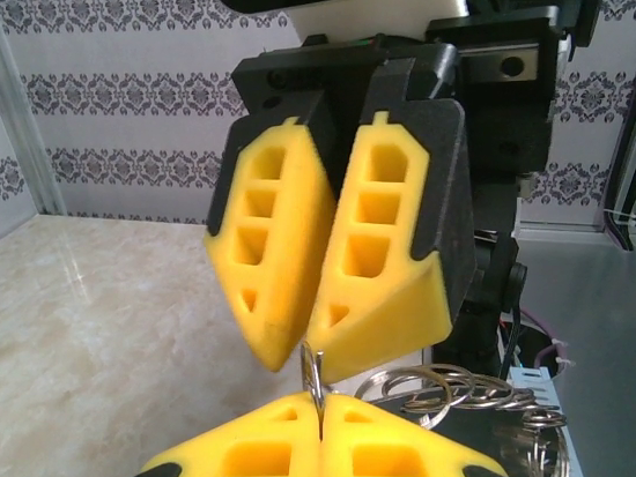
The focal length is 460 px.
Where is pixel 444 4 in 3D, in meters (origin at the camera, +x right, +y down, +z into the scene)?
(0.037, -0.068, 0.132)

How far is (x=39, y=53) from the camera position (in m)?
0.776

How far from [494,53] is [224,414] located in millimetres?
405

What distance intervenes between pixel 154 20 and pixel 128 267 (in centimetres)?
38.6

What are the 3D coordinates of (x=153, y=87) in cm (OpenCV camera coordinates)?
(-27.6, -25.3, 76.6)

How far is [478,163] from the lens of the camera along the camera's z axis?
0.148 metres

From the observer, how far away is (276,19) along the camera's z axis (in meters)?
0.676

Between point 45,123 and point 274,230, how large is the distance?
90.2cm

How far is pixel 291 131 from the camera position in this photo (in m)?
0.126

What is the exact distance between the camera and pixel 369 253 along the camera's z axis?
0.351 feet

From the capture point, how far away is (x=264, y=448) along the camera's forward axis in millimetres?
72

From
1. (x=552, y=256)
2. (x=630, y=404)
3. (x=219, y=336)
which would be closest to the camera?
(x=630, y=404)

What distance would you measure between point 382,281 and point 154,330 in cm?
50.8

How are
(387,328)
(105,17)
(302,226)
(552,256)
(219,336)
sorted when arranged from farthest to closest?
(105,17) > (552,256) > (219,336) > (302,226) > (387,328)

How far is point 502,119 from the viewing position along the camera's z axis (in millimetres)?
136

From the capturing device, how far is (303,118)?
127 millimetres

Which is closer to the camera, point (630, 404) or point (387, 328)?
point (387, 328)

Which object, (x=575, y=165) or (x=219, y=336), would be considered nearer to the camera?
(x=219, y=336)

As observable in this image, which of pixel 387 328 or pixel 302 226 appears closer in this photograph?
pixel 387 328

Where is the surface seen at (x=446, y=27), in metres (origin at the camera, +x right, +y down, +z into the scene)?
(0.036, -0.060, 0.129)

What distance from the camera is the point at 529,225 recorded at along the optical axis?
0.725m

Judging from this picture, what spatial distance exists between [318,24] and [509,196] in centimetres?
8.3

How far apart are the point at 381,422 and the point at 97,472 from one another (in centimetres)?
40.6
